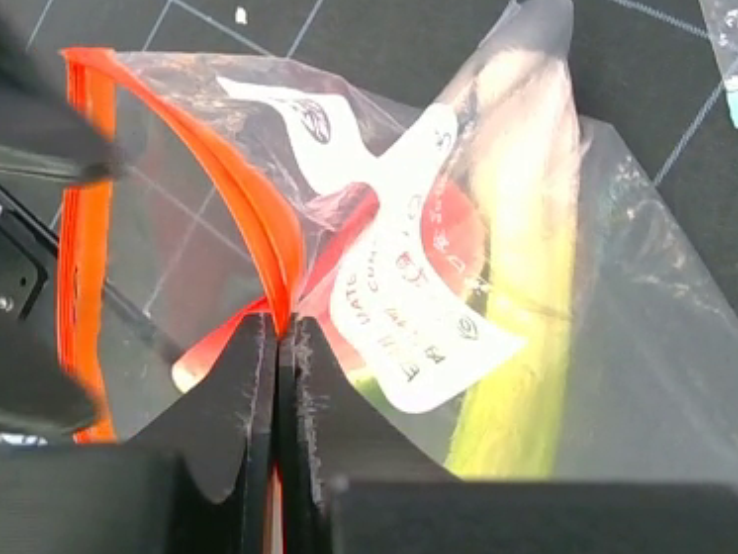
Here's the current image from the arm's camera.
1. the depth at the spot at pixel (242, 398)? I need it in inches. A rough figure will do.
4
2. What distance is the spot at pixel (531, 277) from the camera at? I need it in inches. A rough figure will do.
14
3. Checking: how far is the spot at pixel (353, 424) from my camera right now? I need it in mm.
92
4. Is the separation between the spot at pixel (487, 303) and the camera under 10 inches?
no
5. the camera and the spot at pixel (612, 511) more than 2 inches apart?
no
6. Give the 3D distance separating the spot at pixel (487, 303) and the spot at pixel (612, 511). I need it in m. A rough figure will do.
0.33
